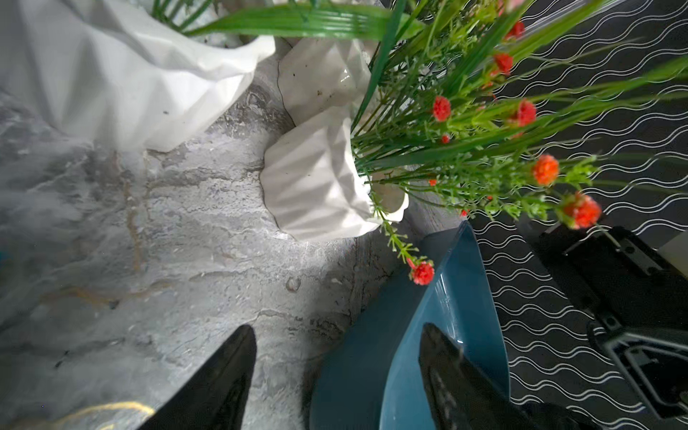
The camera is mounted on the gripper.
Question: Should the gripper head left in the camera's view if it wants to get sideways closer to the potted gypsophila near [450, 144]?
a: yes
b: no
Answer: b

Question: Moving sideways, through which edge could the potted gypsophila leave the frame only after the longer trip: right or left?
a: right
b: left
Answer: b

